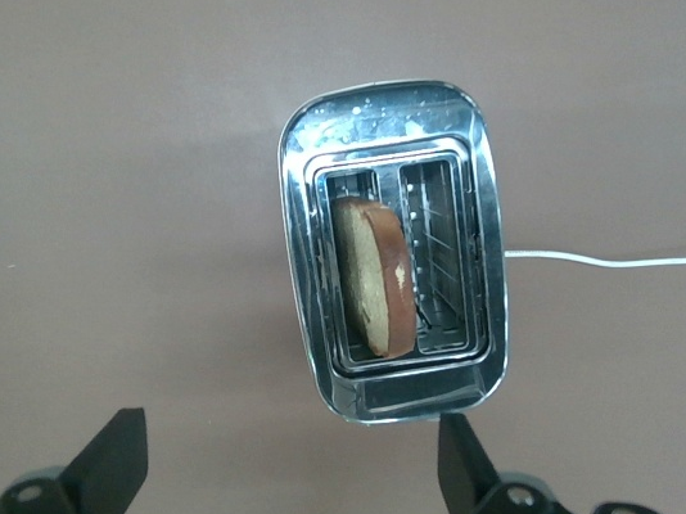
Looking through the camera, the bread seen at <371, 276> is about 33.0 cm away.
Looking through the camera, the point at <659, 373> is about 58.0 cm away.
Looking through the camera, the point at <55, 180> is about 51.9 cm away.
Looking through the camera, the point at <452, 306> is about 41.5 cm away.
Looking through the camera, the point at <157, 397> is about 56.4 cm away.
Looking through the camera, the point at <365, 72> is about 51.2 cm away.
